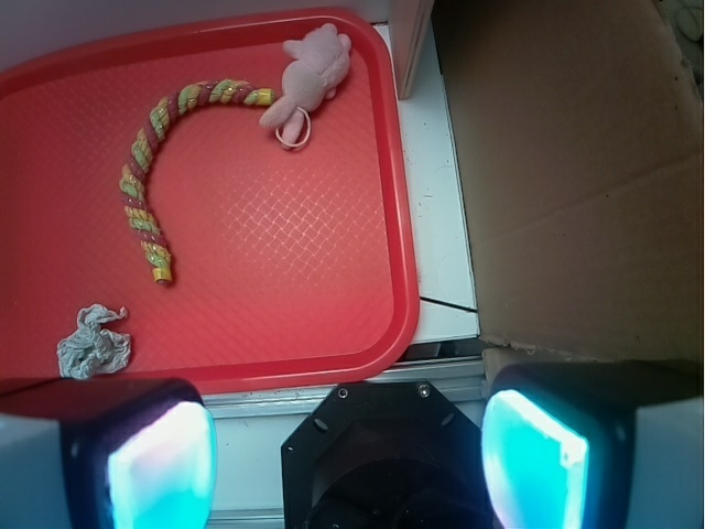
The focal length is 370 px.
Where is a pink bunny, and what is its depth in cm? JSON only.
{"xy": [306, 72], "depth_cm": 28.4}
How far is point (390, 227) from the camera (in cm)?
29.5
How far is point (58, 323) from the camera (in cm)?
30.0
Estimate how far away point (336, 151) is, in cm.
30.5
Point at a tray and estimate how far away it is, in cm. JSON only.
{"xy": [332, 299], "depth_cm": 29.5}
